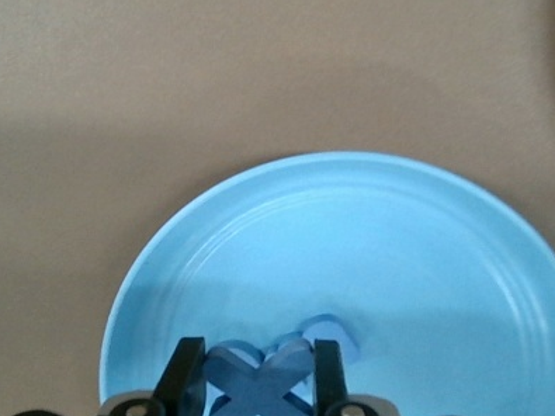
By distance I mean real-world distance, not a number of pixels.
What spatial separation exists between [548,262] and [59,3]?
22.2 cm

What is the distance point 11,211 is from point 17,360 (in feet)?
0.229

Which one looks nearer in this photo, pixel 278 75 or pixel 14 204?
pixel 278 75

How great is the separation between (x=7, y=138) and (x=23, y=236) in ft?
0.144

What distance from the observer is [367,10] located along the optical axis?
21.5 cm

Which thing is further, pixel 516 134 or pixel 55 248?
pixel 55 248

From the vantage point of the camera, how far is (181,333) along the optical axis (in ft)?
0.789

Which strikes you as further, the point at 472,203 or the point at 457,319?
the point at 457,319

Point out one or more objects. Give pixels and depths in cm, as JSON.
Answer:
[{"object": "plate", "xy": [457, 288], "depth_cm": 22.6}]

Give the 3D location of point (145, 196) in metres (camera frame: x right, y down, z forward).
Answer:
(-0.057, -0.005, 0.237)

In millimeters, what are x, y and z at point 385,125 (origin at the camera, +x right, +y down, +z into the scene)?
(45, -34, 223)

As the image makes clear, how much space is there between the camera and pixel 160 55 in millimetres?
226

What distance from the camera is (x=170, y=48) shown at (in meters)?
0.225

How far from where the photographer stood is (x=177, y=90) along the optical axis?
0.748 ft

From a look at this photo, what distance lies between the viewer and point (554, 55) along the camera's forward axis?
0.694ft

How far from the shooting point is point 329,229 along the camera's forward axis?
8.92 inches

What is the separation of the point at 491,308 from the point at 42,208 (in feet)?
0.647

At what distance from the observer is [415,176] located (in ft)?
0.666
